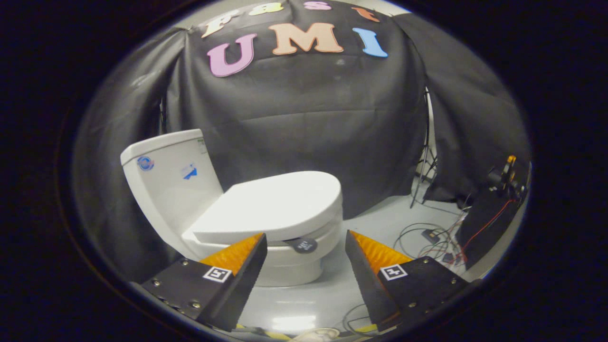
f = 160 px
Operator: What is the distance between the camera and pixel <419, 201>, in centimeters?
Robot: 90.5
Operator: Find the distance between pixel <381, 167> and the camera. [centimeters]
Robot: 79.7
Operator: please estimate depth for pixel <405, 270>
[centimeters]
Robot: 6.3
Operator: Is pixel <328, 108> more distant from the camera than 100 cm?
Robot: nope
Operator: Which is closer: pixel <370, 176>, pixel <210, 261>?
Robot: pixel <210, 261>
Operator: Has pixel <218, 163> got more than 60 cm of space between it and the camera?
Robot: yep
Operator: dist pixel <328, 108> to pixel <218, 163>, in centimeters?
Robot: 67.9
